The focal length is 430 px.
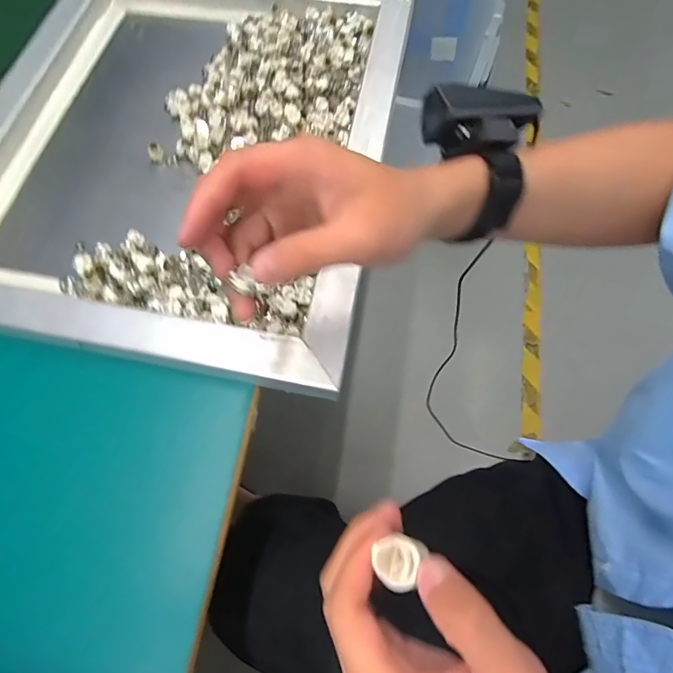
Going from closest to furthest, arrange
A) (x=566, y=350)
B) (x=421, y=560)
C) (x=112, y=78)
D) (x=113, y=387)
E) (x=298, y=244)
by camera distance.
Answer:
(x=421, y=560), (x=298, y=244), (x=113, y=387), (x=112, y=78), (x=566, y=350)

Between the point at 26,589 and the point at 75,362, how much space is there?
200mm

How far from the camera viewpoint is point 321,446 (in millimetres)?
1101

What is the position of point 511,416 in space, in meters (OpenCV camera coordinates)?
(0.429, 0.207, 1.107)

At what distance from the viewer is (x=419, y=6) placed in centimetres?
129.1

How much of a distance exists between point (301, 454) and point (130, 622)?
77.6cm

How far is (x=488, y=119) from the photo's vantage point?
27.7 cm

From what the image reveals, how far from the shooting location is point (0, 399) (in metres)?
0.358

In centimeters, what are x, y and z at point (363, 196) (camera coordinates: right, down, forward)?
(1.2, -7.0, 22.5)

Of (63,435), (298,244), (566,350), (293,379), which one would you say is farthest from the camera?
(566,350)

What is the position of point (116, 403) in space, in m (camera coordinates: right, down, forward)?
(-0.223, 0.068, 0.410)

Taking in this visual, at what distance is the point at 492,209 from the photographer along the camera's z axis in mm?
282

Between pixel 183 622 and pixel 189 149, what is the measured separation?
442 millimetres

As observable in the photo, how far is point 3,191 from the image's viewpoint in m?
0.409

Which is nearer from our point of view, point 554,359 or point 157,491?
point 157,491

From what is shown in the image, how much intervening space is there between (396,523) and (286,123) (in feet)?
1.254

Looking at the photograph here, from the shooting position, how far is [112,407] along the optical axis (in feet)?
1.333

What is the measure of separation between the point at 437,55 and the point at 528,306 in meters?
0.796

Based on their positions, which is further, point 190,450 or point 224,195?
point 190,450

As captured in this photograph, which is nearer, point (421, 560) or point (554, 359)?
point (421, 560)

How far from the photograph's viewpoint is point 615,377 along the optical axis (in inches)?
42.13

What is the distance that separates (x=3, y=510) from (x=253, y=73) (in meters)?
0.482

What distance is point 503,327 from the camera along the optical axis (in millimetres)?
1235
